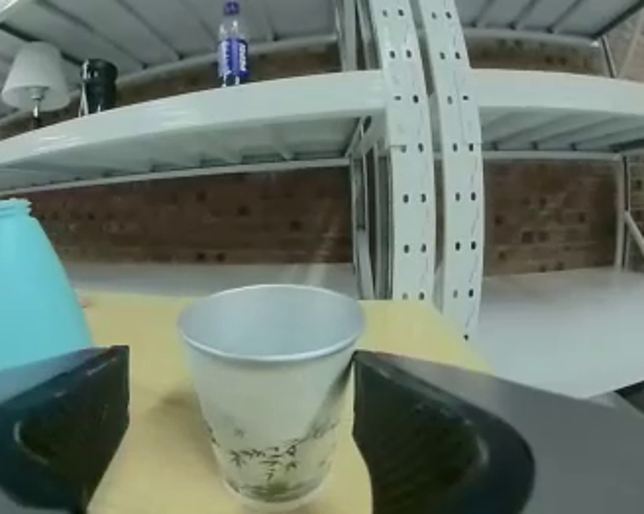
Q: distance from camera to the point at (69, 324)? (Unit: inches) Digits only.
A: 4.9
Q: Which is further off, the point at (393, 403) or the point at (189, 318)?
A: point at (189, 318)
Q: Find the distance between the point at (360, 83) and the camera. (Unit: inches) Digits only.
A: 13.0
Q: How far away does the point at (268, 93) sit from the point where this was shot? (Unit: inches) Digits only.
A: 13.1
Q: I want to know how far the point at (395, 259) is from the camera. (Unit: inches) Digits only.
A: 14.8
Q: What is the depth value of the point at (295, 16)? (Unit: inches) Digits only.
A: 28.6
